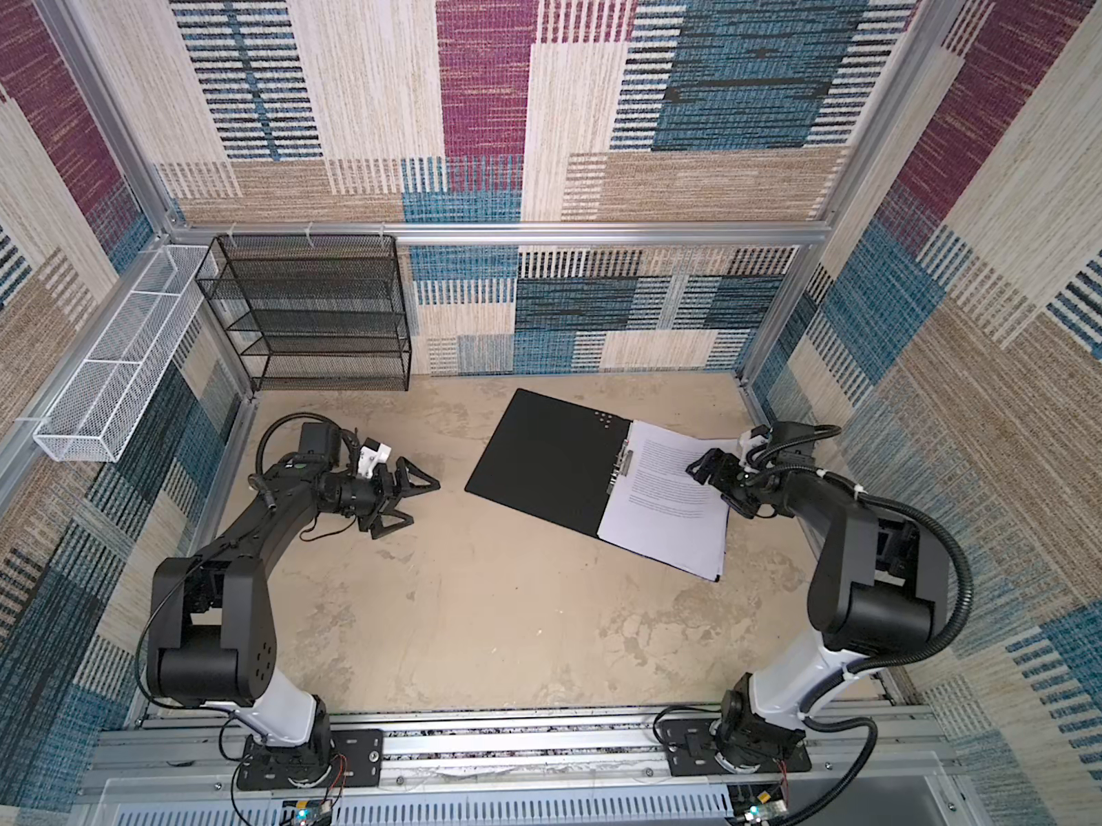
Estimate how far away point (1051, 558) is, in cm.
60.8
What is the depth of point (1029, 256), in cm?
62.0
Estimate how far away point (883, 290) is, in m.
0.850
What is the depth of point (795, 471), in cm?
69.2
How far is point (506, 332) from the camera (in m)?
1.177
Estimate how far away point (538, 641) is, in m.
0.862
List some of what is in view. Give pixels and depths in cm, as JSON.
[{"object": "red and black ring binder", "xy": [569, 441], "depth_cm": 111.9}]
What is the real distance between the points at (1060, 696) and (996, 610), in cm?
10.4
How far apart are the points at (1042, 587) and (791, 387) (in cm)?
56.6
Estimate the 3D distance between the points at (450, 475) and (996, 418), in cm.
82.8
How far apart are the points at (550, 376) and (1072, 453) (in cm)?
86.4
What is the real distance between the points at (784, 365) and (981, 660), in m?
0.625
